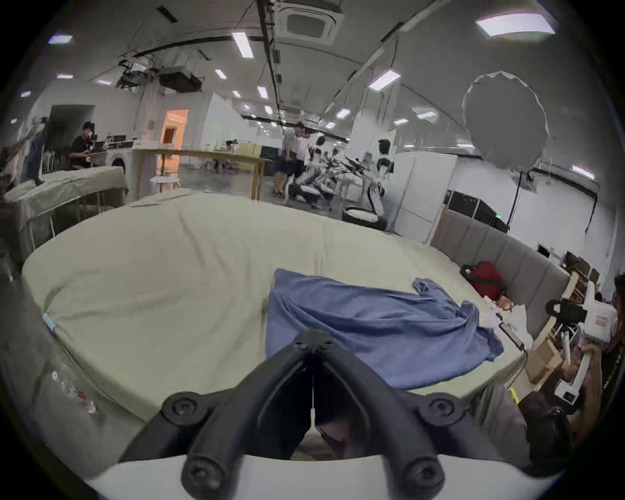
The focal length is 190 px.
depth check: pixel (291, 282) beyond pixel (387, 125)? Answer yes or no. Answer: No.
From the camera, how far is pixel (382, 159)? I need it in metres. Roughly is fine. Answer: 2.34 m.
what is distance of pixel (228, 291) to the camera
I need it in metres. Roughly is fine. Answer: 0.34 m.
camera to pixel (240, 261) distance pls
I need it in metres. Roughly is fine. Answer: 0.45 m.
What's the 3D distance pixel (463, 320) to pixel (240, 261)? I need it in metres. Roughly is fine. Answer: 0.64 m.
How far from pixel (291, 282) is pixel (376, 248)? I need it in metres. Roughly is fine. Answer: 0.57 m.
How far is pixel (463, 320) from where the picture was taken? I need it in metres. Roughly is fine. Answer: 0.39 m.
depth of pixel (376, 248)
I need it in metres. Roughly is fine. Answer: 0.86 m.
